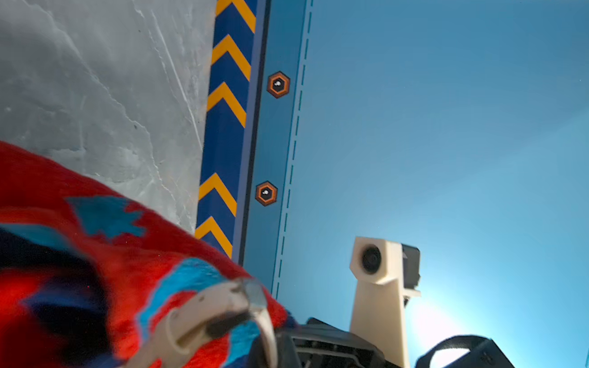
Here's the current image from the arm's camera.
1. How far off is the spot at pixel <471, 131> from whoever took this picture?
567 mm
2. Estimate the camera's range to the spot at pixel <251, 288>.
81 mm
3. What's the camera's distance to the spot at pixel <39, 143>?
180 mm
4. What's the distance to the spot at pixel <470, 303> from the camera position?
595 mm
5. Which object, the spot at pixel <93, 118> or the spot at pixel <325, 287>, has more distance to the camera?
The spot at pixel <325, 287>
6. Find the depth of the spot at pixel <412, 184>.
579 mm
